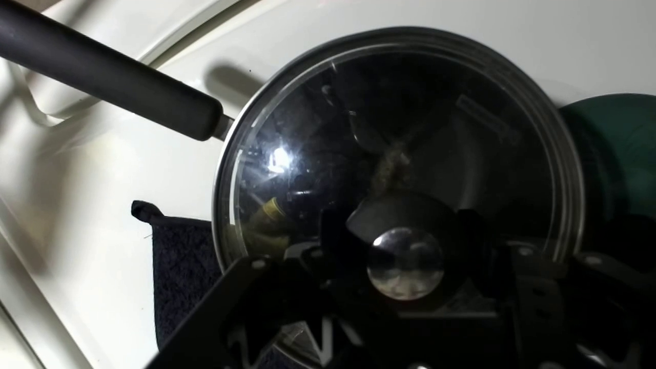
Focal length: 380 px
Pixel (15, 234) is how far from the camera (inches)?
14.4
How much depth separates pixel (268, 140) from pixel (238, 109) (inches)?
5.3
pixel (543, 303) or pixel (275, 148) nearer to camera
pixel (543, 303)
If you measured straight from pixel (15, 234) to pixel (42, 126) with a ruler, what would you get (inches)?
4.3
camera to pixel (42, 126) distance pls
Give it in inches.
13.9
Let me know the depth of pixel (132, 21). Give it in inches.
14.2
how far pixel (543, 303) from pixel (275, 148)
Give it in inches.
5.5
